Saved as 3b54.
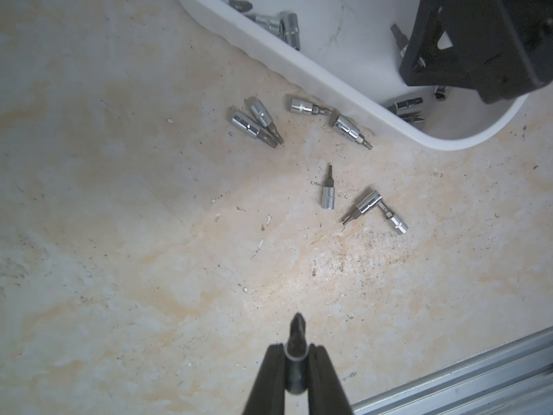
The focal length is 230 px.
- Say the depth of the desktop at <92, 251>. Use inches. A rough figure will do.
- The estimated depth of the desktop at <92, 251> from the camera is 8 inches.
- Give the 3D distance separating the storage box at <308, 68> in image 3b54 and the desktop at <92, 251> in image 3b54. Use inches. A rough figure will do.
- A string stretched from the storage box at <308, 68> in image 3b54 to the desktop at <92, 251> in image 3b54 would measure 8 inches.
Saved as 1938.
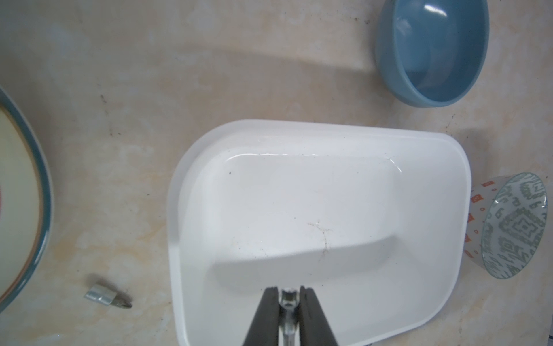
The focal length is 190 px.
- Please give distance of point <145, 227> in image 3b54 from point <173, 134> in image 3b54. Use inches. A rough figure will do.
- distance from point <145, 227> in image 3b54 to point <173, 134> in image 3b54 is roughly 3 inches
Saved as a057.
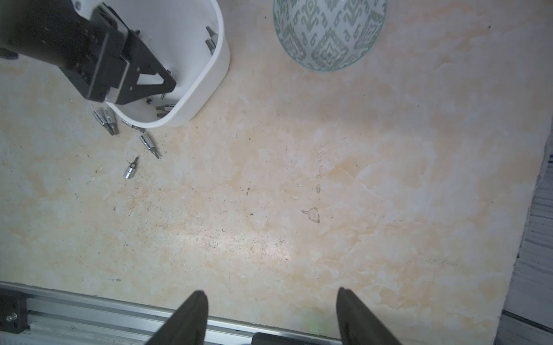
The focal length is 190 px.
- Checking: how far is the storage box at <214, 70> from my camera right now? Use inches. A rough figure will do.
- Looking through the camera, the storage box at <214, 70> is about 9 inches away.
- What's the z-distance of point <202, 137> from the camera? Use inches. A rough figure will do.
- The estimated depth of point <202, 137> from the camera is 11 inches.
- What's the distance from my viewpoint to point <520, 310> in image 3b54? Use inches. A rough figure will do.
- Point <520, 310> in image 3b54 lies at roughly 9 inches from the camera.
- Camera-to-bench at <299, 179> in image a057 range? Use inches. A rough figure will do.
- From the lens, the bench at <299, 179> in image a057 is about 11 inches away.
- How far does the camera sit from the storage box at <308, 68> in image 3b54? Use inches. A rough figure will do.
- The depth of the storage box at <308, 68> in image 3b54 is 5 inches.
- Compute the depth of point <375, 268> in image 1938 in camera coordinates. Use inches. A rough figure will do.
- The z-distance from the camera to point <375, 268> in image 1938 is 9 inches.
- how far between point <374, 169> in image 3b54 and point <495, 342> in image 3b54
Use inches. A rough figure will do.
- The segment joining point <374, 169> in image 3b54 and point <495, 342> in image 3b54 has a length of 9 inches.
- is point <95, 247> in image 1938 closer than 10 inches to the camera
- Yes
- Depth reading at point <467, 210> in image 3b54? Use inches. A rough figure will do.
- Point <467, 210> in image 3b54 appears at a camera distance of 8 inches.
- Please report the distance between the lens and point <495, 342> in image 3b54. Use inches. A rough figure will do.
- Along the camera's viewing axis, point <495, 342> in image 3b54 is 9 inches out.
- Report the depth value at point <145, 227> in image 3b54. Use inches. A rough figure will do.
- The z-distance from the camera to point <145, 227> in image 3b54 is 8 inches.
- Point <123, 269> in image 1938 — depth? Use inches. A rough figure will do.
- Point <123, 269> in image 1938 is at a depth of 6 inches.
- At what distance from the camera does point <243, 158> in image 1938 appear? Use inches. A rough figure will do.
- The z-distance from the camera to point <243, 158> in image 1938 is 7 inches.
